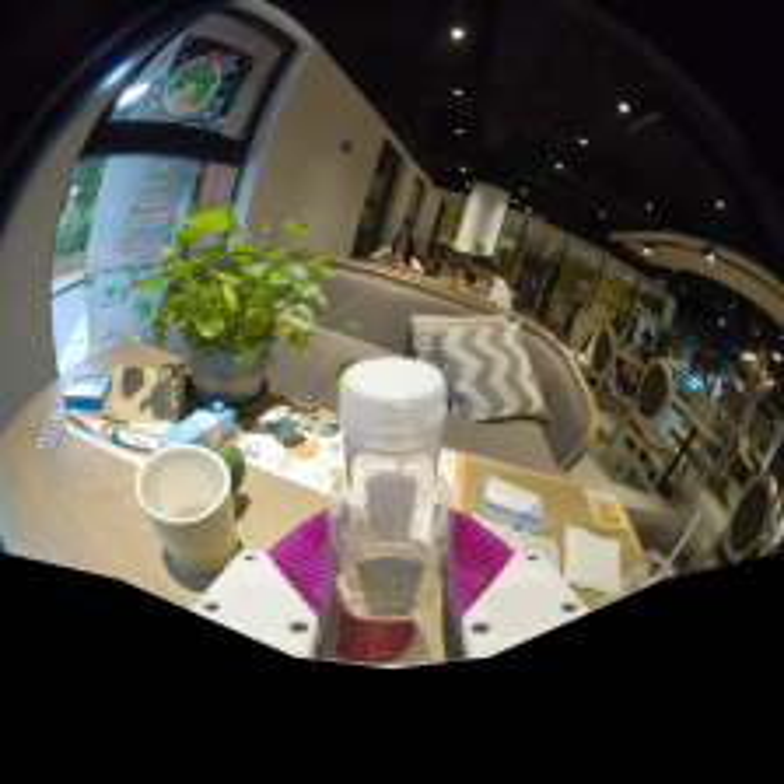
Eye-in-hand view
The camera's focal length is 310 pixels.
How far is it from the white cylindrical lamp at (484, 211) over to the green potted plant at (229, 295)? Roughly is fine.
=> 5075 mm
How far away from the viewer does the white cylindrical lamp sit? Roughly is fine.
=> 4190 mm
